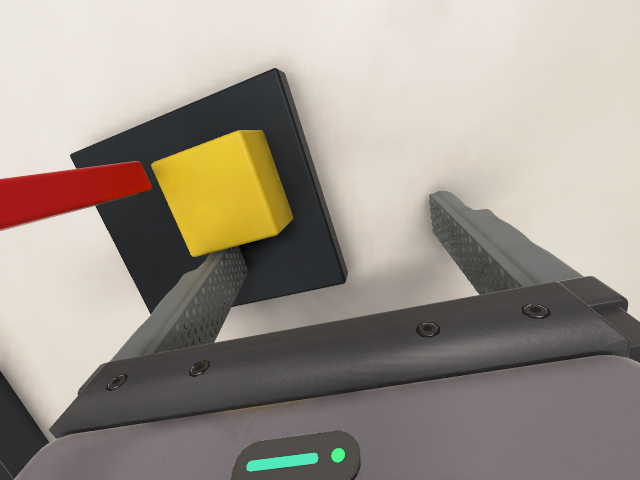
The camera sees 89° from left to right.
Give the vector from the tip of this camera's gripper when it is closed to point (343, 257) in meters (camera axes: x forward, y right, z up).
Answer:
(0.013, 0.007, -0.013)

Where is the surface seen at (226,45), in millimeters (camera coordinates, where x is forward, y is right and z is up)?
(172, -50, 103)

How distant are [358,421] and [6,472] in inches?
16.15

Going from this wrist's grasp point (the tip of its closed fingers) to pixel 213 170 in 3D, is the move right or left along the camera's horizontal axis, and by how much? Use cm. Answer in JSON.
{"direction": "left", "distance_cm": 5.6}

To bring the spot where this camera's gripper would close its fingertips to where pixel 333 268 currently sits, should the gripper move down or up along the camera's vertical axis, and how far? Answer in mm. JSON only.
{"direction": "down", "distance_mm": 19}

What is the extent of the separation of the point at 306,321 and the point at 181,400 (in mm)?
157

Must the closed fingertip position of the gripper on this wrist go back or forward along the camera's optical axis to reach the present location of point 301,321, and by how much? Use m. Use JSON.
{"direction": "forward", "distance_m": 0.034}

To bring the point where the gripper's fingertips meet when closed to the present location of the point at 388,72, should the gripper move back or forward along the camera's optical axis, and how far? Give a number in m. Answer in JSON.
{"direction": "back", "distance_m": 0.023}

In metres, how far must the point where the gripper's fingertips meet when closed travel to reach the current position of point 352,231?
0.014

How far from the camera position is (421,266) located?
0.191 metres

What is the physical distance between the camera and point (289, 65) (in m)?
0.170

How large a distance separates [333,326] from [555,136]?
0.511ft

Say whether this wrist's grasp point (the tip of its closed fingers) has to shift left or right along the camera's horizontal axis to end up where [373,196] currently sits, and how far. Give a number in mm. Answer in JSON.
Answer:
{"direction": "right", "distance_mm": 23}

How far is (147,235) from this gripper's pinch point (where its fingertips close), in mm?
117

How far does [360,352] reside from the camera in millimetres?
65

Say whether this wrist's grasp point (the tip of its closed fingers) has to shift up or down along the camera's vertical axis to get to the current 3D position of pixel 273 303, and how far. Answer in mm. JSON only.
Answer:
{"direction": "down", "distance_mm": 46}

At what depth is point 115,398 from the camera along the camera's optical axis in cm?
7.0

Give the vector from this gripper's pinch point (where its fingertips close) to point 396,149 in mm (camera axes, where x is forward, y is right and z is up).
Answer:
(-13, 33, 46)

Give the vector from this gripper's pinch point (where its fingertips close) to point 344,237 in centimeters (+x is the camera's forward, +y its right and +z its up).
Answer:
(0.9, 0.7, -0.1)

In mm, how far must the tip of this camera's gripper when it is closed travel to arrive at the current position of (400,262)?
44
